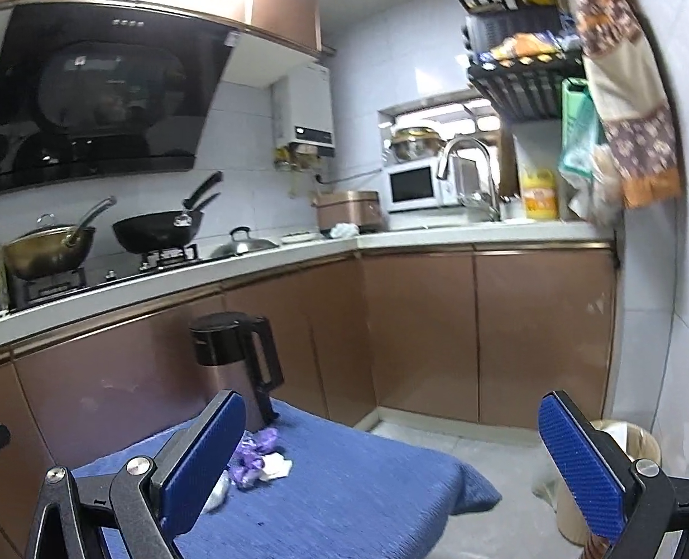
**The spot at 457,533 and the spot at 518,170: which of them is farther from the lens?**
the spot at 518,170

**Next, the distance between the spot at 518,170 and the spot at 355,288.**
89.3 centimetres

**Need the farther of the spot at 107,309 and the spot at 330,361 from the camera.**
the spot at 330,361

**How far away from the viewer does the spot at 158,191 sit?**
120.4 centimetres

**the depth at the spot at 435,452?**
50.8 centimetres

